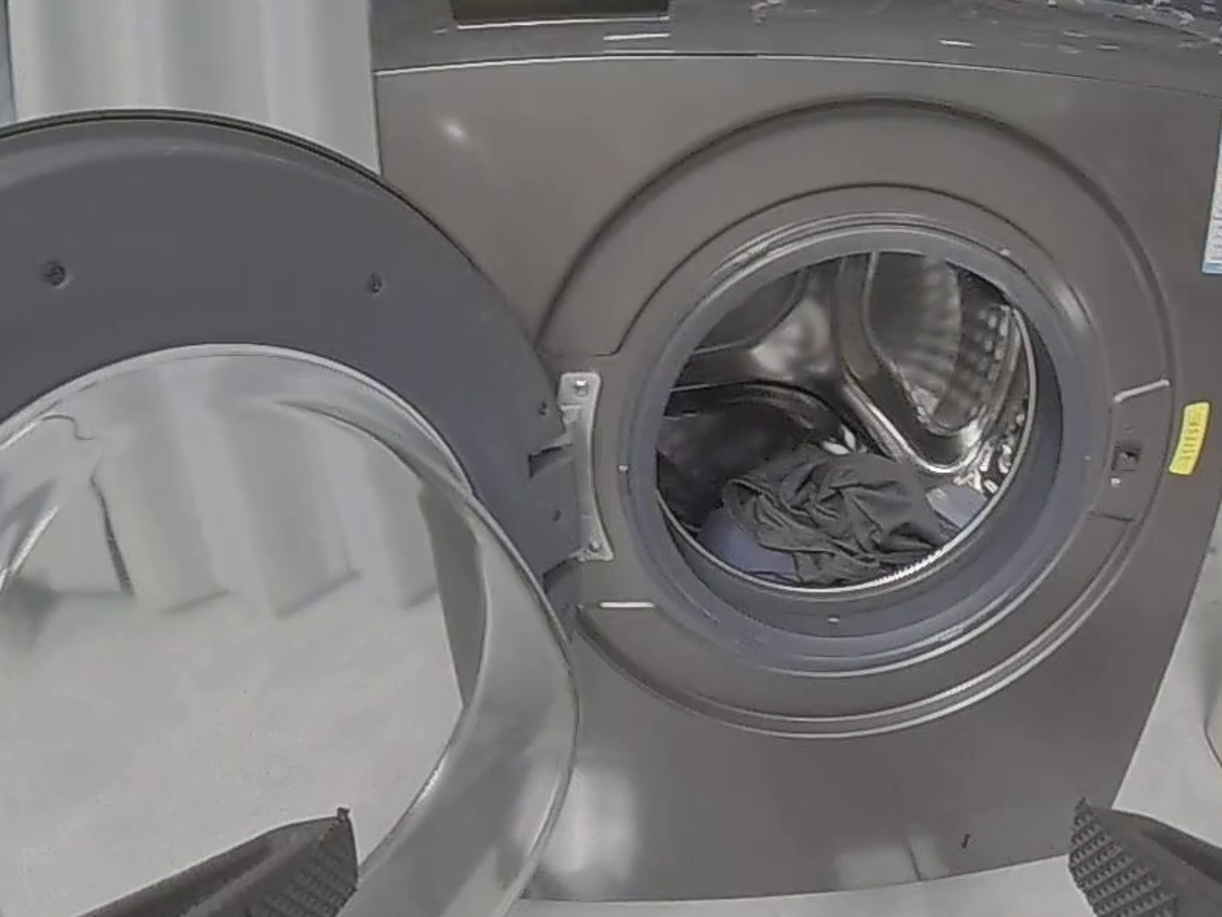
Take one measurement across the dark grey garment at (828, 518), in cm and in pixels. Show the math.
Actual size ≈ 14.1 cm
Edges: (772, 550), (909, 474)
Size in pixels = sqrt((909 - 772)^2 + (550 - 474)^2) = 157 px
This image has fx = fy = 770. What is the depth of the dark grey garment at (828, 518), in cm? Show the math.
Depth = focal length * actual size / size in pixels = 770 * 14.1 / 157 = 69.2 cm
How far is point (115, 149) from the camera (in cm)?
20.9
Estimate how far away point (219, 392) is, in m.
0.259
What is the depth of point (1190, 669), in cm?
96.5
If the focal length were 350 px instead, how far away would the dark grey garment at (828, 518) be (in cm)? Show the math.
Depth = focal length * actual size / size in pixels = 350 * 14.1 / 157 = 31.4 cm
